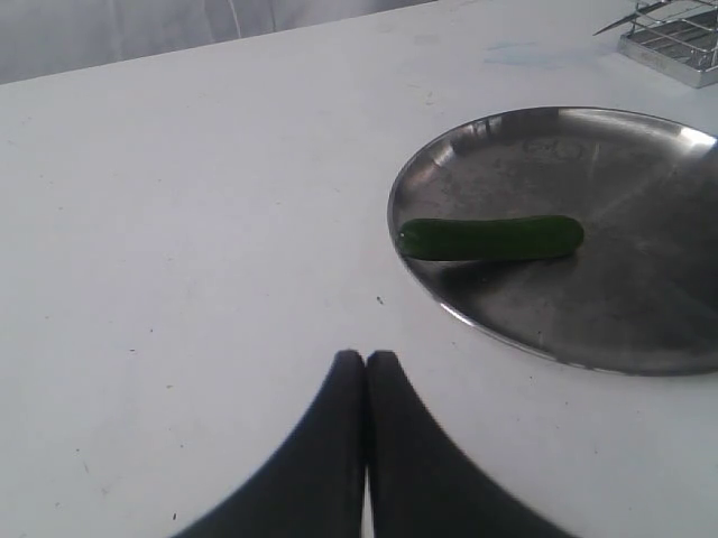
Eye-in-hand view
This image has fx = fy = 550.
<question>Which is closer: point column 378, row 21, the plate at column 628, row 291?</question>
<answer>The plate at column 628, row 291 is the nearer one.</answer>
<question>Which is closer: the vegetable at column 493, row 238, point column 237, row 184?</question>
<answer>The vegetable at column 493, row 238 is the nearer one.</answer>
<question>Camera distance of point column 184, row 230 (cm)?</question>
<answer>The camera is 38.0 centimeters from point column 184, row 230.</answer>
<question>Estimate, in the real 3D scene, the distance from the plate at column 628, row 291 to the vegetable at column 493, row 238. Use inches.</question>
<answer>About 3.0 inches.</answer>
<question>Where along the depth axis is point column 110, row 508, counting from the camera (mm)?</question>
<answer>I'd estimate 230 millimeters.</answer>
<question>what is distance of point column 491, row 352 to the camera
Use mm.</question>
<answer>277 millimeters.</answer>
